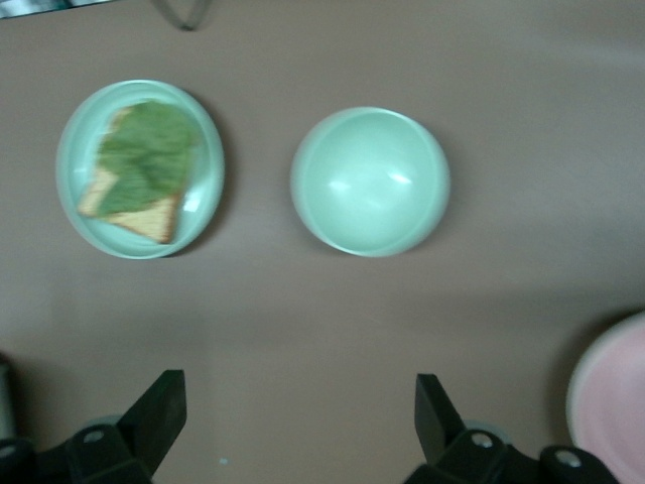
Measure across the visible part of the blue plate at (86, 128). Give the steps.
Real span ≈ 19.8 cm
Opposite edges: (140, 80), (140, 258)
Apparent span = 258 - 80 = 178 px
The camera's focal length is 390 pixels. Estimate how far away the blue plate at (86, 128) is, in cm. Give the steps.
Distance = focal length · real span / apparent span = 390 · 19.8 / 178 = 43.4 cm
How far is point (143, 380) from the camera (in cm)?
47.0
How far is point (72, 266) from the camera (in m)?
0.480
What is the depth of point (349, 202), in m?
0.401
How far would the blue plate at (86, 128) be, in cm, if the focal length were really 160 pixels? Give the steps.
Distance = focal length · real span / apparent span = 160 · 19.8 / 178 = 17.8 cm
